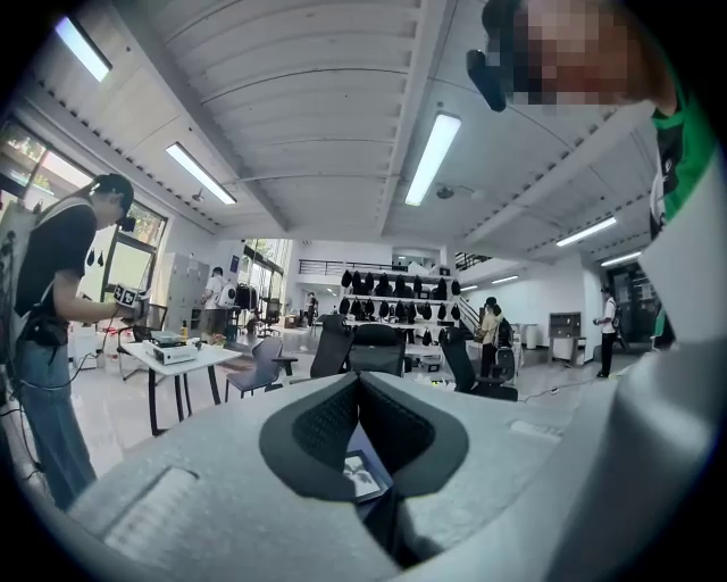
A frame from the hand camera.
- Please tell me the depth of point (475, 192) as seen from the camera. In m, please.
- Maybe 1.69 meters.
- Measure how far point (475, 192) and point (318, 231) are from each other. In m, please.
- That's roughly 2.84 meters.
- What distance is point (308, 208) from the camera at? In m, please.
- Its depth is about 2.80 meters.
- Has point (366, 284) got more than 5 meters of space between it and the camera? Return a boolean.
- False
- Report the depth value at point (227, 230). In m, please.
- About 3.34 meters.
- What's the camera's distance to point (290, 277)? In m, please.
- Around 5.25 meters.
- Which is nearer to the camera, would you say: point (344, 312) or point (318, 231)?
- Point (344, 312) sits closer.
